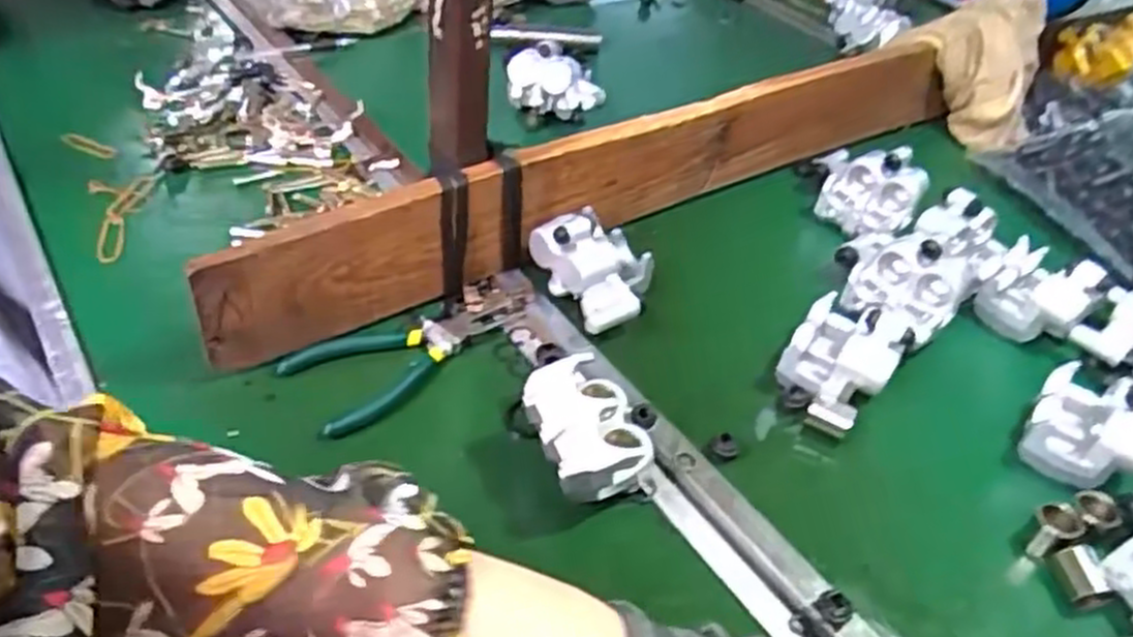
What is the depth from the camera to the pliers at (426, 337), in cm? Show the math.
Edge pixels: (276, 372), (510, 306)
Physical size across the view: about 16.3 cm
Size in the image = sqrt((510 - 276)^2 + (372 - 306)^2) = 243 px
Focal length: about 820 px
Depth = focal length * physical size / size in the image = 820 * 16.3 / 243 = 55.0 cm
